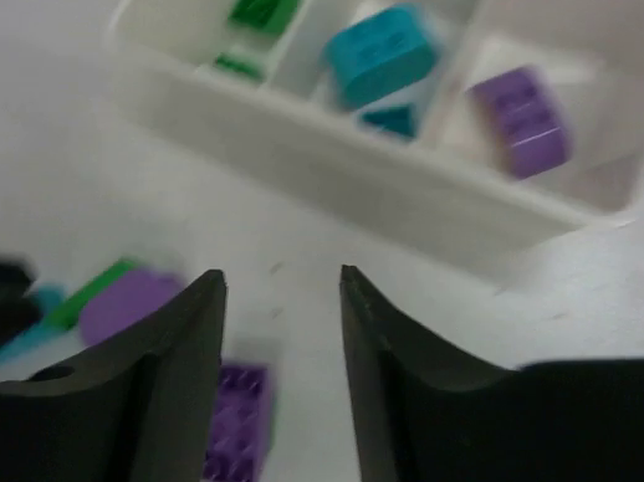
Prompt: In pixel coordinates, is x of the small purple brick at (522, 108) minus x of the green brick at (267, 3) negative or positive?
Response: positive

Prompt: If a tape measure were stretched from the green brick at (267, 3) to the small purple brick at (522, 108), which way would it unroll in the image, left or right?
Response: right

